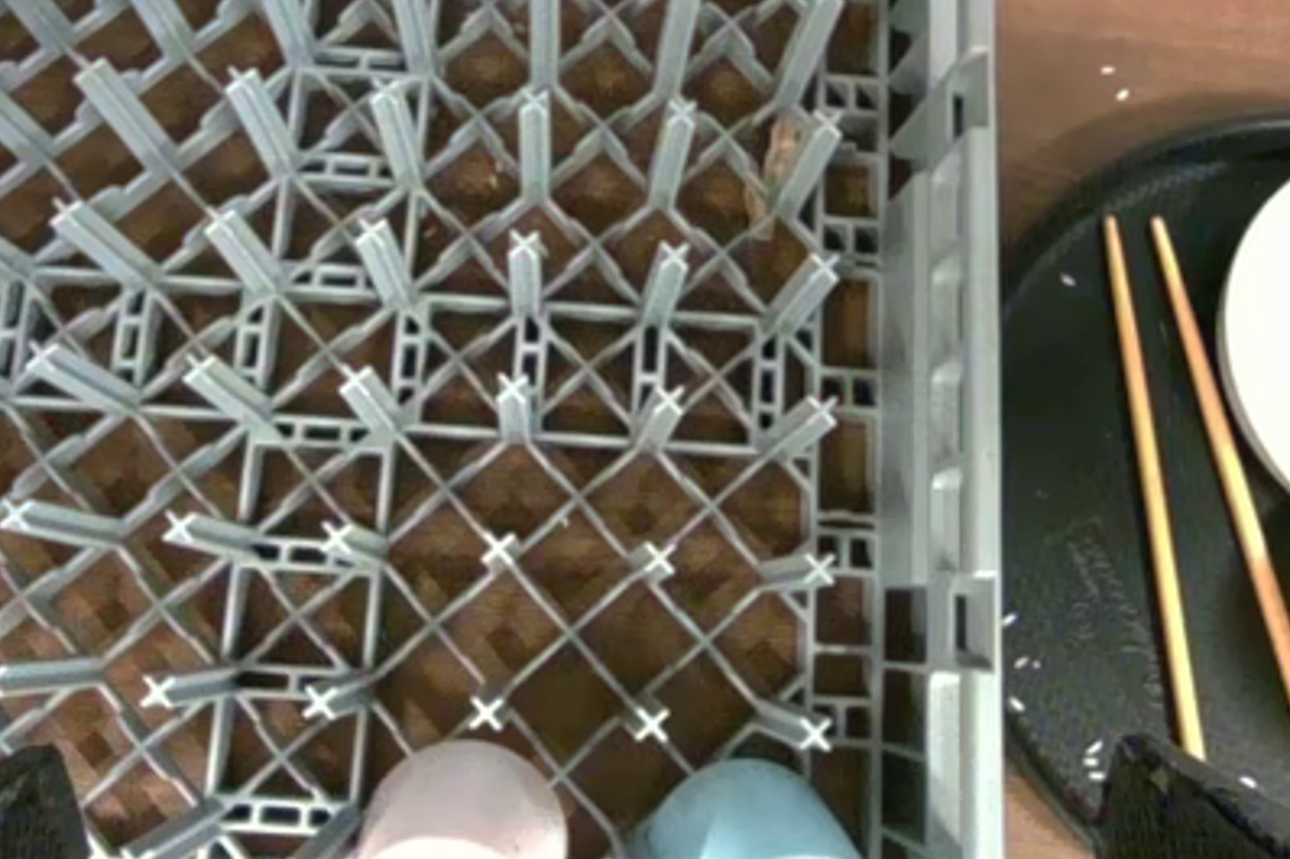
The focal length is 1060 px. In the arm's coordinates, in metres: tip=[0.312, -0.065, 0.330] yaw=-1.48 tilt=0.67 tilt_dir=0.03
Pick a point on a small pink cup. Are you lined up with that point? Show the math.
Small pink cup: pixel (461, 857)
Spot straight below the gripper: (556, 688)
Error right in the image ≈ -0.026 m
Error up in the image ≈ -0.041 m
Image right, in the arm's axes = (cos(yaw), sin(yaw)) = (cos(-1.48), sin(-1.48)) = (0.091, -0.996)
Image up, in the arm's axes = (-sin(yaw), cos(yaw)) = (0.996, 0.091)
Move = error right * image right + error up * image up = -0.026 * (0.091, -0.996) + (-0.041) * (0.996, 0.091) = (-0.043, 0.022) m
Goal = tip + move = (0.312, -0.065) + (-0.043, 0.022) = (0.269, -0.043) m
Length of the move = sqrt((-0.043)^2 + 0.022^2) = 0.048 m
Lined up (within 0.02 m)? 0.048 >= 0.02, so no
